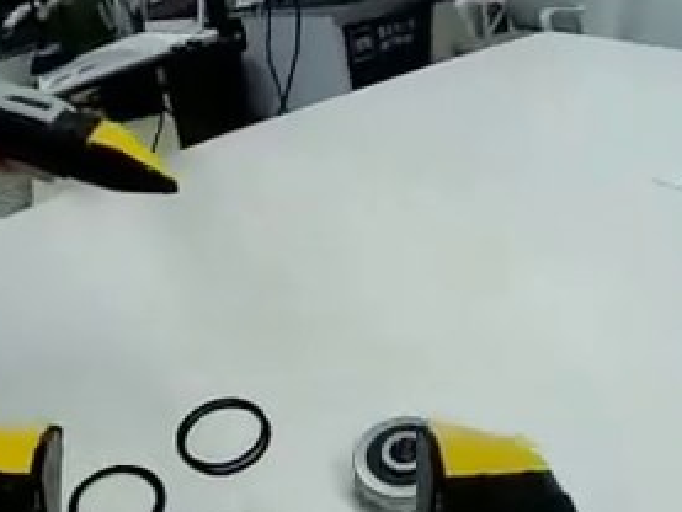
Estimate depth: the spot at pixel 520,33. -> 217.4 cm
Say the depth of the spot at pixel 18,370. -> 27.3 cm
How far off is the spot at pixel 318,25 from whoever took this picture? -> 201.1 cm
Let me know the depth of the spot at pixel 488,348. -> 27.0 cm
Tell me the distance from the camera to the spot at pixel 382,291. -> 32.2 cm
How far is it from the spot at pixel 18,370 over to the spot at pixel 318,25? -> 202.0 cm
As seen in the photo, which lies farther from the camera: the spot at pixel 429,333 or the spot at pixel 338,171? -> the spot at pixel 338,171
